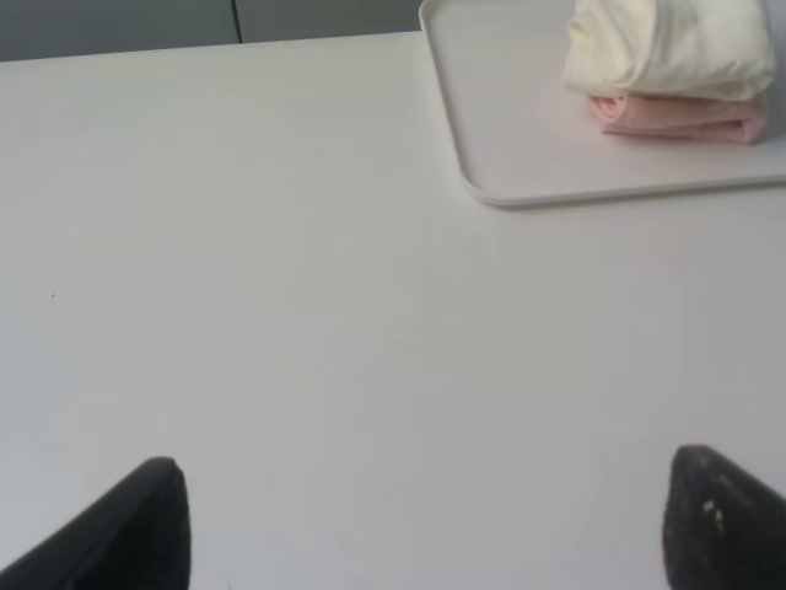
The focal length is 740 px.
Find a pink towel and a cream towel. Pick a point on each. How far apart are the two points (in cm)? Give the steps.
Pink towel: at (676, 114), depth ≈ 54.8 cm
Cream towel: at (663, 42), depth ≈ 51.5 cm
Difference across the image ≈ 4.7 cm
Depth difference = 54.8 − 51.5 = 3.3 cm
Distance = √(difference across the image² + depth difference²) = √(4.7² + 3.3²) = 5.7 cm
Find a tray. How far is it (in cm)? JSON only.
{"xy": [516, 161], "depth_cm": 55.1}
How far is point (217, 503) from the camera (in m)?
0.380
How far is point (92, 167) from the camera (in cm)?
53.5
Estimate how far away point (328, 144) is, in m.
0.558
